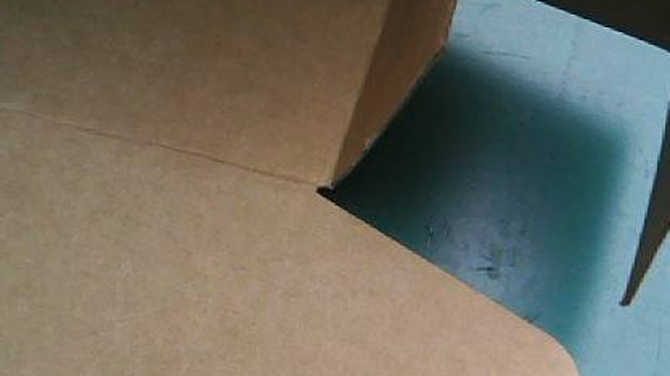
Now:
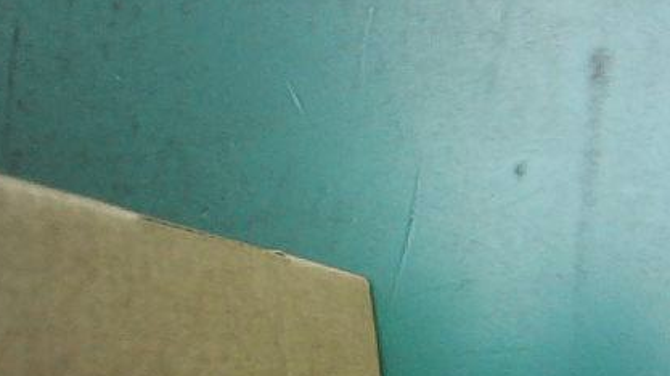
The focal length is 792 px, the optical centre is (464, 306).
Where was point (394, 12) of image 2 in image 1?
out of view
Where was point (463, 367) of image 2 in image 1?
[480, 60]
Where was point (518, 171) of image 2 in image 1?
out of view
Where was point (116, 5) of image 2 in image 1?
out of view
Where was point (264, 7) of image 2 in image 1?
out of view
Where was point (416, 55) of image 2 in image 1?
out of view
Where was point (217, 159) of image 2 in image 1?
out of view
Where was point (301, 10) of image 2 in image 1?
out of view
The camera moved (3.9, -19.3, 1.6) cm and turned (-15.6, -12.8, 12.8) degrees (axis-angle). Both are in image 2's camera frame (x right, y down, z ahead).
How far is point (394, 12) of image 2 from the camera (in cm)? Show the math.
In image 1: out of view, so can't triangulate
Depth by eye ≈ 24.4 cm
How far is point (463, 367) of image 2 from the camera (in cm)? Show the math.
In image 1: (480, 60)
Lens distortion: small
Without the rotation = (480, 60) rotated by (15.6, 12.8, -12.8) degrees = (583, -233)
Shift in y = -233 − 367 = -600 px
Pixels from centre = -233 − 306 = -539 px
Depth = (focal length × move down − pixels from centre × move ahead) / shift = (792 × (-19.3) − (-539) × 1.6) / (-600) = (-15285.6 − (-862.4)) / (-600) = -14423.2 / (-600) = 24.0 cm
